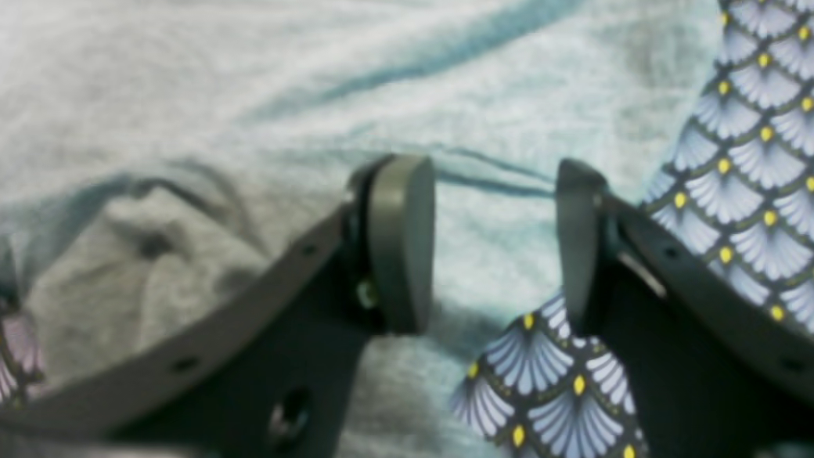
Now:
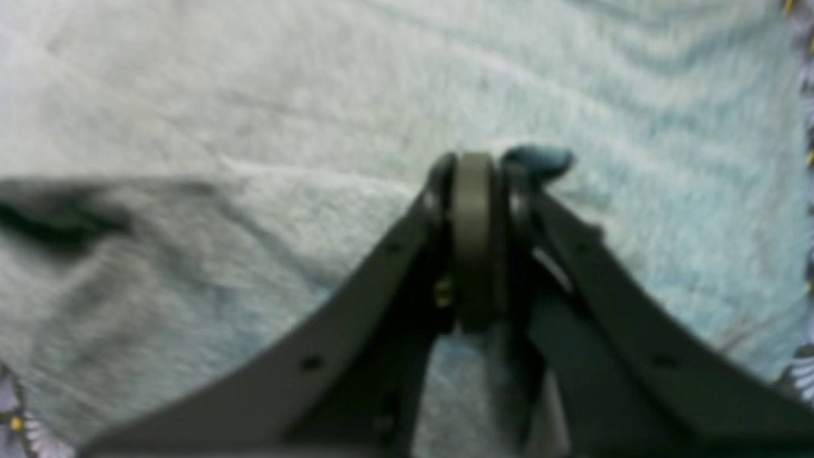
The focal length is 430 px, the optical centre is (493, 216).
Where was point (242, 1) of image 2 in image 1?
out of view
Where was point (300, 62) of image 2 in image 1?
out of view
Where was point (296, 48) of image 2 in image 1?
out of view
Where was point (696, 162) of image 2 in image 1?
out of view
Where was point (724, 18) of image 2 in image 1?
out of view
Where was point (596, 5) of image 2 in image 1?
out of view
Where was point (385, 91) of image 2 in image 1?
out of view
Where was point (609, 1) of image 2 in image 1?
out of view
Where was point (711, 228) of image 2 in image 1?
out of view
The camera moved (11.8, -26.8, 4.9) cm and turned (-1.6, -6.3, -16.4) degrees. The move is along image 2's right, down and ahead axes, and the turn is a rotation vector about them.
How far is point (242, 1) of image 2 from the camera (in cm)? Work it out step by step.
Match in image 1: out of view, so can't triangulate
Estimated depth: about 21.0 cm
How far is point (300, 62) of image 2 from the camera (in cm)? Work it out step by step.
Match in image 1: out of view, so can't triangulate
Estimated depth: about 20.3 cm
